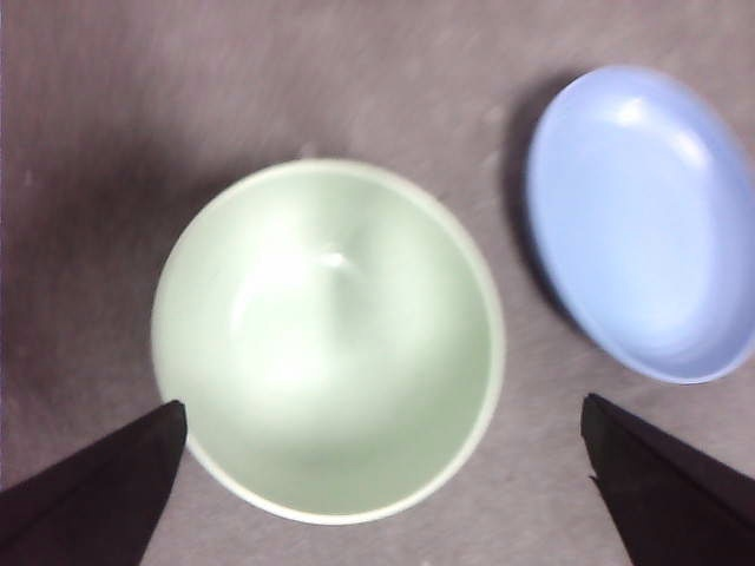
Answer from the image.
The forward offset of the bowl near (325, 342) from the gripper's fingertips along the gripper's axis is 0.122 meters.
Distance from the fingertips to the plate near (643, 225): 0.283 meters.
To grasp the bowl, the jaws have to slide left.
